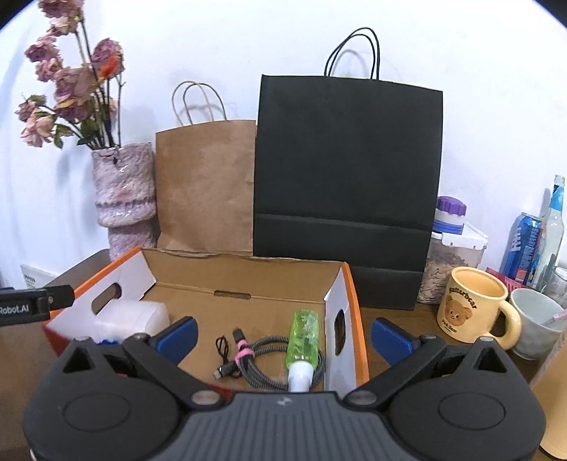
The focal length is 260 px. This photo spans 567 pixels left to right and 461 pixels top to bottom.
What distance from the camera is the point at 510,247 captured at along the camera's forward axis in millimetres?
403

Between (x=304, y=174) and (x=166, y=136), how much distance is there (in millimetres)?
279

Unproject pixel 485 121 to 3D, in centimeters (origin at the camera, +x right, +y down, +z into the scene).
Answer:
(37.0, -21.4, 36.1)

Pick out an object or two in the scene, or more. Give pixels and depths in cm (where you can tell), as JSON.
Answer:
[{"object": "white plastic container", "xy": [132, 318], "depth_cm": 26.2}, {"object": "open cardboard box", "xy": [351, 295], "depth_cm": 28.1}, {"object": "bear mug", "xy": [472, 307], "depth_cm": 26.9}, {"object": "black paper bag", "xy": [347, 191], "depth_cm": 34.5}, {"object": "white cup", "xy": [536, 322]}, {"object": "coiled grey cable", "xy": [256, 360]}]

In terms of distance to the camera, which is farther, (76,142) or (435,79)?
(76,142)

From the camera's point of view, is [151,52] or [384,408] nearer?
[384,408]

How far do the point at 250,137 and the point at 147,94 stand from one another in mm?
281

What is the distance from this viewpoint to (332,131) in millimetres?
329

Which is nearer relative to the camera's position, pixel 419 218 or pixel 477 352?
pixel 477 352

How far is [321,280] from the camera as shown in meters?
0.371

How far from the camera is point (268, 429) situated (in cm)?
4.2

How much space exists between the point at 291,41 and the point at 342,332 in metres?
0.464

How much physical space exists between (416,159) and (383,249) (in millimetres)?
133

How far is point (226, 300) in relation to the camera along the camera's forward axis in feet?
1.259

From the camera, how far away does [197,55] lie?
1.383 feet

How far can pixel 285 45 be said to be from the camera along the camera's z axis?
39.3cm

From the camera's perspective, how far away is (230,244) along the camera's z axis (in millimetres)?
436

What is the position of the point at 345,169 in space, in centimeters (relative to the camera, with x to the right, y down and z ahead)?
(8.0, -8.1, 33.8)
